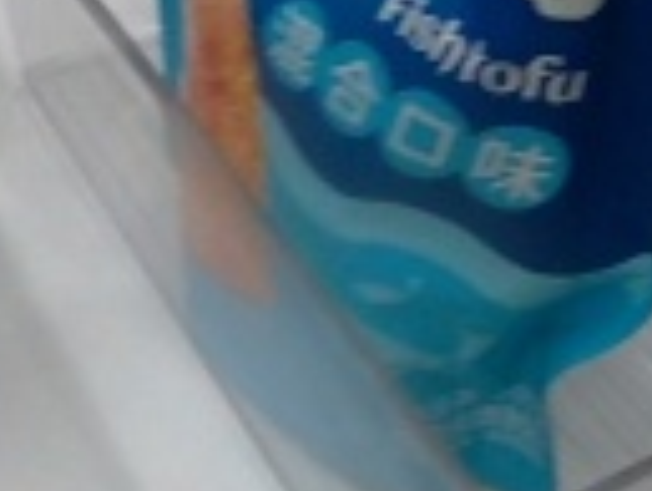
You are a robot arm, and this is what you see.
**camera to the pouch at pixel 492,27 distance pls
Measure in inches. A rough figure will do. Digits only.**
6

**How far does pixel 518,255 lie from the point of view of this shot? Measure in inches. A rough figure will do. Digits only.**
7

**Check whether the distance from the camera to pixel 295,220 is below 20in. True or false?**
true

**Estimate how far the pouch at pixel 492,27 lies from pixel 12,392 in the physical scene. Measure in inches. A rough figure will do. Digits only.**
6

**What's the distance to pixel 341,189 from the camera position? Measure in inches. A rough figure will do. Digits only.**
8

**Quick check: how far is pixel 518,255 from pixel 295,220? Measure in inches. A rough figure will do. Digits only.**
2

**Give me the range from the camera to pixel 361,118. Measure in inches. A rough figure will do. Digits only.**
7

